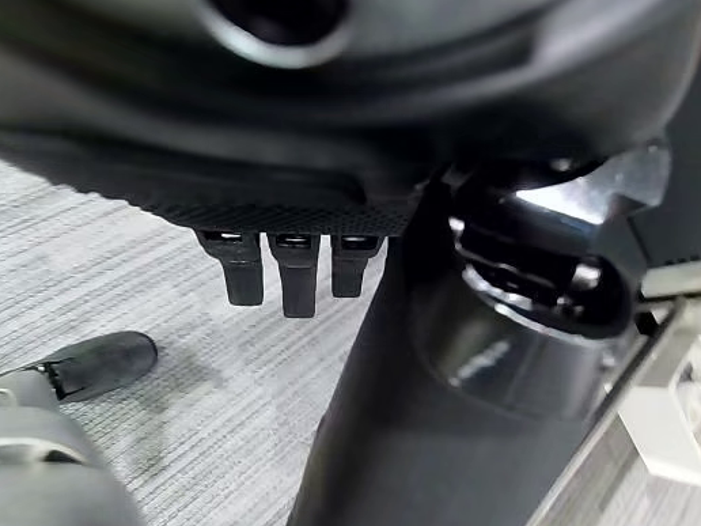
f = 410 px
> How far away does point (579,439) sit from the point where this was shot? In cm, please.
About 8.2 centimeters.
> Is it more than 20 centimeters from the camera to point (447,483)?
no
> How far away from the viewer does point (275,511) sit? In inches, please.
Close to 23.4 inches.
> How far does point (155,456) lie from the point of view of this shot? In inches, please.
21.4 inches, roughly.
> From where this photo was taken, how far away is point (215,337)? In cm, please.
About 59.9 centimeters from the camera.
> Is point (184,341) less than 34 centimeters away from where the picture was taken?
no
